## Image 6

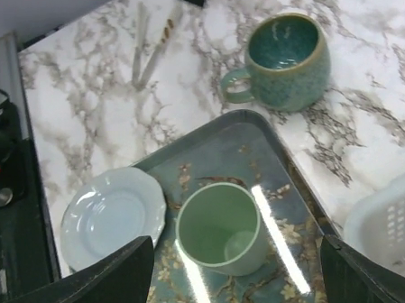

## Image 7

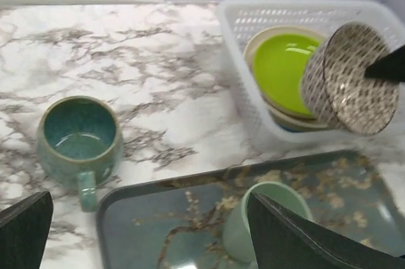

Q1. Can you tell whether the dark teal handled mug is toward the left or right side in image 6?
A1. Right

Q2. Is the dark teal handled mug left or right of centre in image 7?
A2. Left

